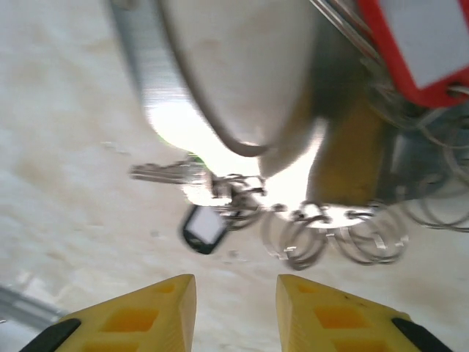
Output the position of the red-tagged key minus the position of the fingertips, along camera axes x right, y down, z forward, in m. Answer: (0.046, -0.071, -0.022)
Vector, fingertips to the black tag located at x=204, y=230, camera axes x right, y down, z forward, m. Answer: (-0.016, -0.009, 0.054)
